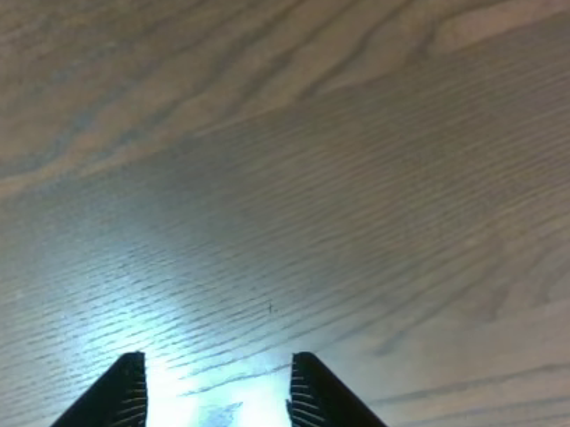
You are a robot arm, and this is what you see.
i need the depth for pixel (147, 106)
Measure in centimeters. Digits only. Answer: 26.0
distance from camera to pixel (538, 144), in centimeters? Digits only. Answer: 30.5
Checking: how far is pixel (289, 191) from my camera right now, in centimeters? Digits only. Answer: 28.5
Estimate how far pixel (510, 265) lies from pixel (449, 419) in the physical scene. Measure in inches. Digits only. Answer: 4.7
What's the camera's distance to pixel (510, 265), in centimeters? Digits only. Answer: 32.1
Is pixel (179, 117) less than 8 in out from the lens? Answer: Nope
